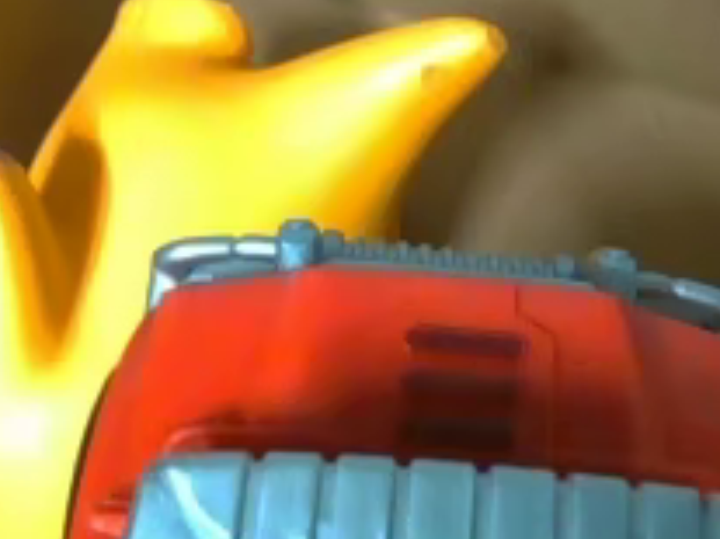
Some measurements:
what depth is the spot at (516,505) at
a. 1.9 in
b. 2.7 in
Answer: b
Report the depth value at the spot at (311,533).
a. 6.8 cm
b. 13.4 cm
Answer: a
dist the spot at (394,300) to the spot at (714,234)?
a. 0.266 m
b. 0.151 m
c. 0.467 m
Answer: b
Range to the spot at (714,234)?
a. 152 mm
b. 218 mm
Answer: b
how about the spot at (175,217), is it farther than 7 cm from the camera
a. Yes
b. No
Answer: a
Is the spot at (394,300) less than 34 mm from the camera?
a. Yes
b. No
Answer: b
